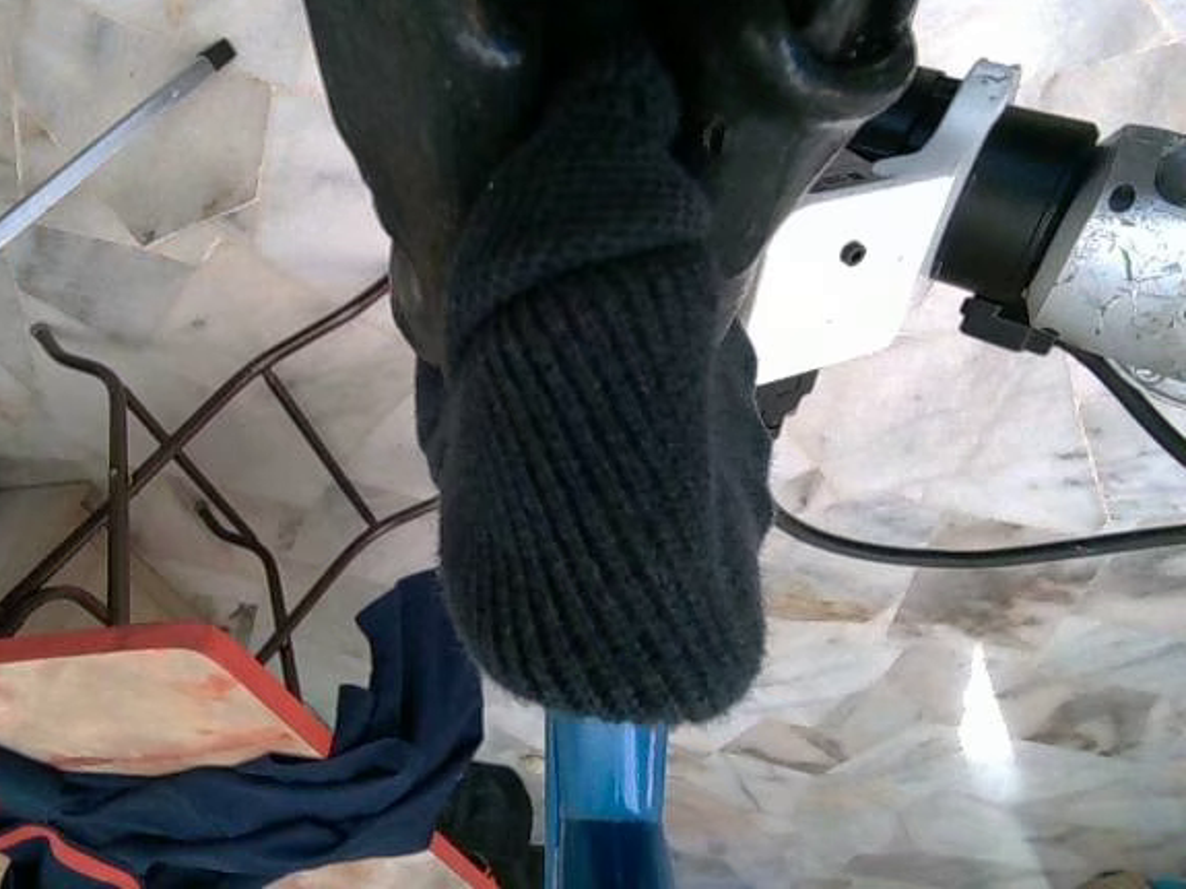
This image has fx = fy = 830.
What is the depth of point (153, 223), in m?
1.052
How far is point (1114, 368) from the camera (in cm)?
23.5
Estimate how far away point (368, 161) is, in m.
0.073
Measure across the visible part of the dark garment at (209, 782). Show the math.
Physical span ≈ 43.7 cm
Edges: (4, 852), (479, 692)
Span in pixels = √((479 − 4)² + (852 − 692)²) = 501 px
